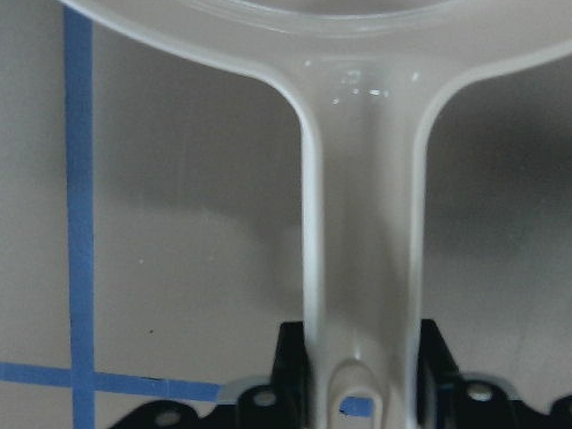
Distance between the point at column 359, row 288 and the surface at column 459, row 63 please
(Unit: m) The 3D distance between the point at column 359, row 288 and the surface at column 459, row 63 comes to 0.065m.
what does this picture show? a close-up of a glossy whitish object with a flared top and a narrow neck, between black gripper parts, over a grey surface marked with blue lines.
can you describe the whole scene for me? a shiny, pale, see-through-looking object with a long neck and a wide flared top fills the middle of the view, very close to the camera. black gripper parts show on either side of it at the bottom. behind it is a plain greyish surface with blue lines crossing at the lower left.
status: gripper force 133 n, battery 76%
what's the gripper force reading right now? the gripper force is 133 n.
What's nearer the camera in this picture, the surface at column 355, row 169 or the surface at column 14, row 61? Of the two, the surface at column 355, row 169 and the surface at column 14, row 61, the one nearest the camera is the surface at column 355, row 169.
